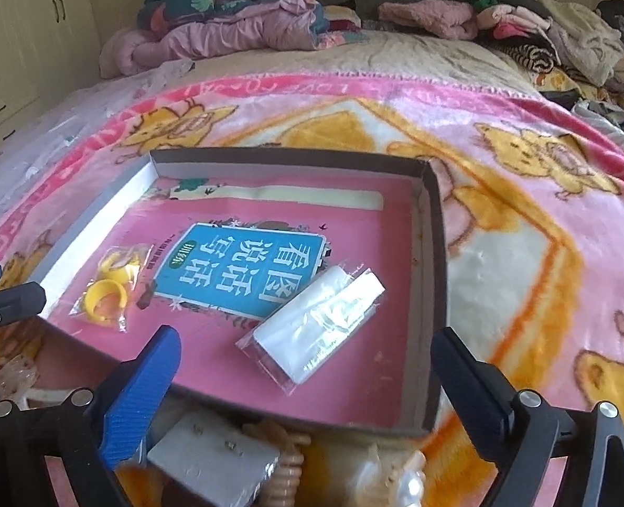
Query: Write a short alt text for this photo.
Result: A gripper's view of a shallow pink-lined box holding small plastic-wrapped items on a bed.
Query: I wonder if the surface at (50, 336) is further away from the camera than the point at (387, 491).
Result: yes
Query: quick q: the surface at (105, 305) farther from cam than the surface at (462, 103)?
Result: no
Query: Depth reading at the surface at (494, 54)? Tell me briefly.
Result: That's 100 centimetres.
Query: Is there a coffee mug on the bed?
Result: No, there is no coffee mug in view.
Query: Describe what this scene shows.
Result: A shallow box with a pink inside sits on a bed covered with a patterned blanket, holding a few small items. Black and blue gripper fingers reach in from the lower edge, where some small accessories lie. Folded bedding and piles of fabric are heaped at the back.
Query: Find the real distance, not the image one, between the box at (434, 234) and the surface at (480, 151). Tell me briefly.
Result: Just about 21 centimetres.
